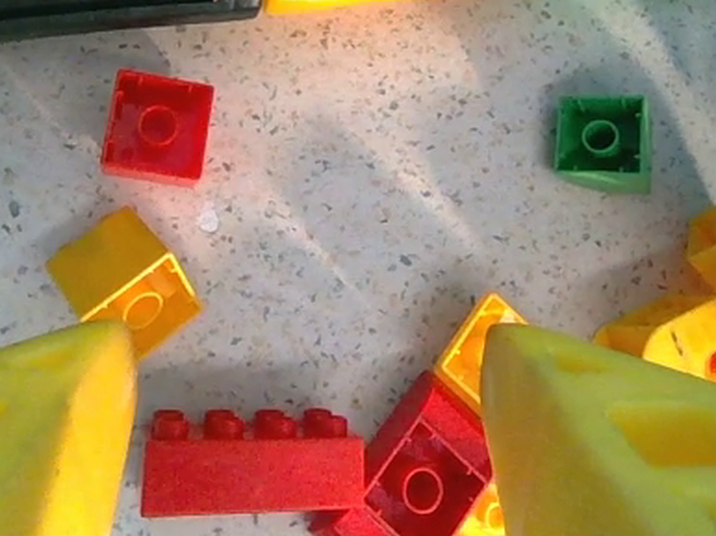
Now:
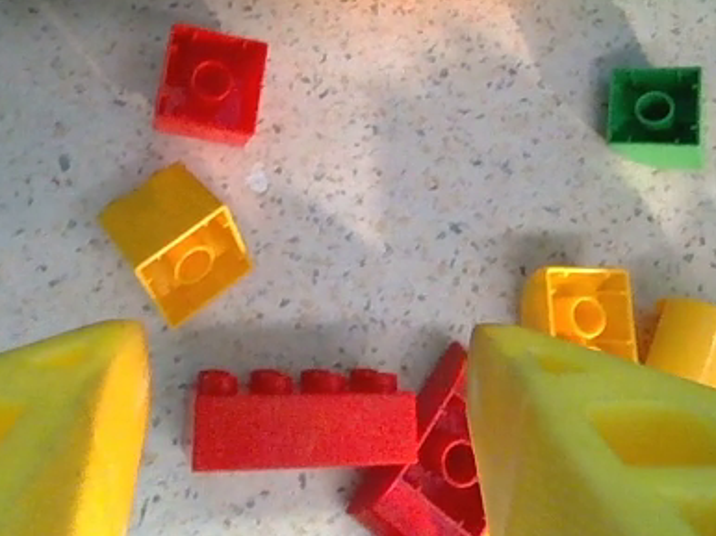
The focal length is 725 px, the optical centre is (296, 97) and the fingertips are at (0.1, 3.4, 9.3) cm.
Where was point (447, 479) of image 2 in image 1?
[408, 505]
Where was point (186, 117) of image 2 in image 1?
[134, 160]
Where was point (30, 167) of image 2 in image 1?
out of view
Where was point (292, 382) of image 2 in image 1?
[244, 422]
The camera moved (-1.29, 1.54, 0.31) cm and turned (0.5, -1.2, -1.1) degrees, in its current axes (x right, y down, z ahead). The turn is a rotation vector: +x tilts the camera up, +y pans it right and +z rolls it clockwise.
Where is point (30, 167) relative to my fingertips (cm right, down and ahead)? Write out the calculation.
Match in image 1: out of view, so can't triangulate
Depth by eye ≈ 23.0 cm
Right of the camera = (x - centre x) × depth / focal length = (30 - 296) × 23.0 / 725 = -8.4 cm
Down from the camera = (y - centre y) × depth / focal length = (167 - 97) × 23.0 / 725 = 2.2 cm
Offset = (right, down, depth) - fingertips = (-8.4, 2.2, 23.0) - (0.1, 3.4, 9.3) = (-8.5, -1.2, 13.7) cm
Is that point where the fingertips would close? no
